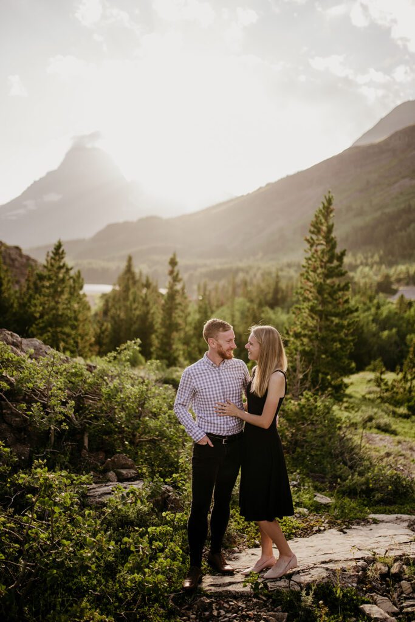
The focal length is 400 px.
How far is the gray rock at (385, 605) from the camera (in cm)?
439.1
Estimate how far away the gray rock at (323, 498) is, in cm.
815.6
